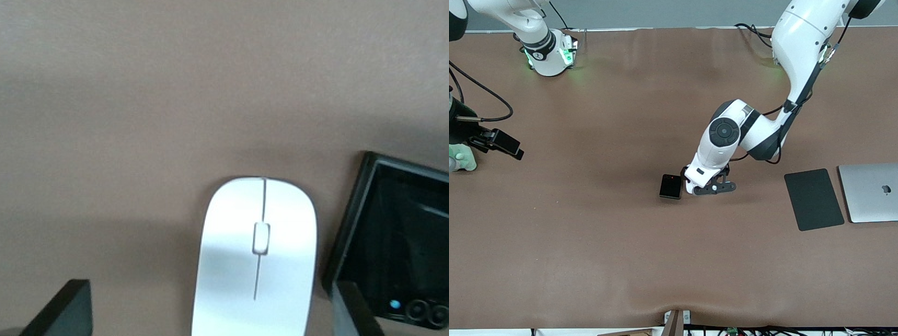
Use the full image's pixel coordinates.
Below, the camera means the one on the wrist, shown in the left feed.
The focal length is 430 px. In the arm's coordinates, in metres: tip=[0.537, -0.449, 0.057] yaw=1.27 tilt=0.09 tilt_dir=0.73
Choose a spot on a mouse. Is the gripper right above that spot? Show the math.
Mouse: pixel (256, 277)
Where the gripper would land: (211, 267)
Offset right in the image ≈ 0.022 m
Offset up in the image ≈ -0.006 m
Image right, in the arm's axes = (cos(yaw), sin(yaw)) = (cos(1.27), sin(1.27)) = (0.296, 0.955)
Image up, in the arm's axes = (-sin(yaw), cos(yaw)) = (-0.955, 0.296)
Move = offset right * image right + offset up * image up = 0.022 * (0.296, 0.955) + (-0.006) * (-0.955, 0.296) = (0.012, 0.019) m
Goal = tip + move = (0.537, -0.449) + (0.012, 0.019) = (0.549, -0.430) m
Length of the move = sqrt(0.012^2 + 0.019^2) = 0.022 m
Lined up (within 0.02 m)? 0.022 >= 0.02, so no
